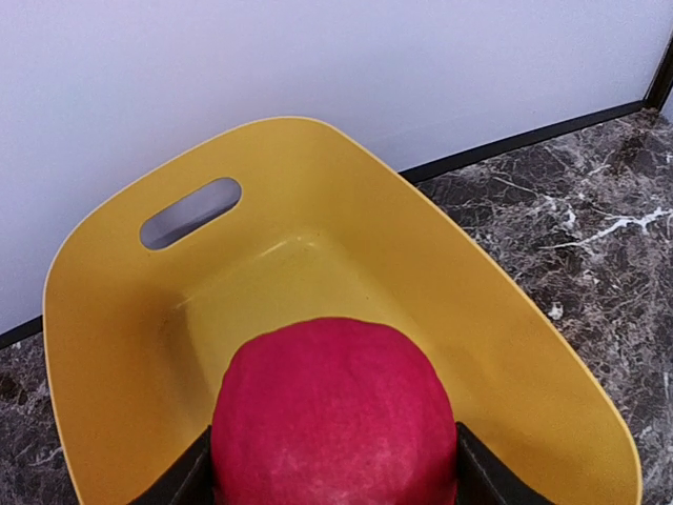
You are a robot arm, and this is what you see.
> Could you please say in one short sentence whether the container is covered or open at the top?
The container is open at the top.
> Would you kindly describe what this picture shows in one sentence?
A rounded, deep pink-red object is between dark gripper fingers in front of a yellow container with a slot-shaped handle, which rests on a dark marbled surface.
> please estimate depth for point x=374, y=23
22.2cm.
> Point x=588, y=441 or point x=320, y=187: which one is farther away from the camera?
Point x=320, y=187.
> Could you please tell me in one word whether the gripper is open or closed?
Closed
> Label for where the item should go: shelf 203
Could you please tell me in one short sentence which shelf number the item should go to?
The item should go to shelf 203.
